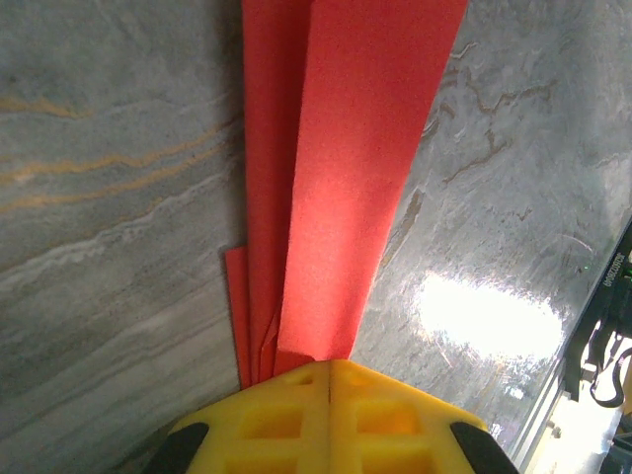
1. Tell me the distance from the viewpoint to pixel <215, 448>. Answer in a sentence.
Pixel <215, 448> sits about 5.7 centimeters away.
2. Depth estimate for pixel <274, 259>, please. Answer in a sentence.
Its depth is about 7.3 centimeters.
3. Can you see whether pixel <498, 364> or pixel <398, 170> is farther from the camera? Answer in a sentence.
Pixel <498, 364> is deeper.
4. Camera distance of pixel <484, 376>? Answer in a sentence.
I'd estimate 17.5 centimeters.
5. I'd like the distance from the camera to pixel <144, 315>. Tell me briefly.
About 6.1 centimeters.
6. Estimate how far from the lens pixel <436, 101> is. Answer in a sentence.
It's about 10.4 centimeters away.
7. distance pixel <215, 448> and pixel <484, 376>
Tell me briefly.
15.2 centimeters
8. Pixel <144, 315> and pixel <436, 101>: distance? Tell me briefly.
About 8.8 centimeters, straight-line.
